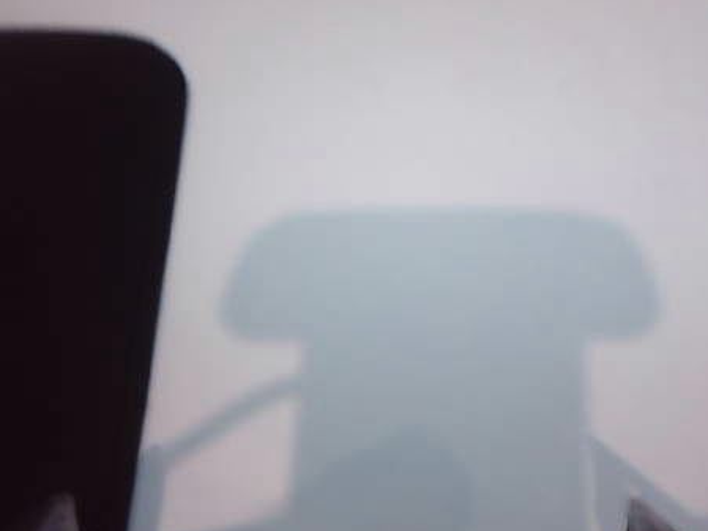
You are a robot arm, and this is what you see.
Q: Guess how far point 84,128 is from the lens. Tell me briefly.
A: From the lens, point 84,128 is about 16.3 centimetres away.
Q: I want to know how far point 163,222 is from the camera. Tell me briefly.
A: The estimated depth of point 163,222 from the camera is 15.5 centimetres.
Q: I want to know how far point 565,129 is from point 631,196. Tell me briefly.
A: From point 565,129 to point 631,196 it is 2.1 centimetres.
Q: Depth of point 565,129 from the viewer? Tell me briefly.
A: From where the picture was taken, point 565,129 is about 15.5 centimetres away.
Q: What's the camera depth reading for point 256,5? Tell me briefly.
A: The range from the camera to point 256,5 is 17.2 centimetres.
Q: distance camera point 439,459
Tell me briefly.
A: In this image, the depth of point 439,459 is roughly 13.8 centimetres.
